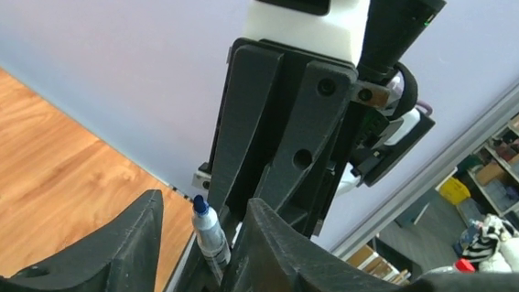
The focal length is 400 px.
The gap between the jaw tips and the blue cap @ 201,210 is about 1.0 cm.
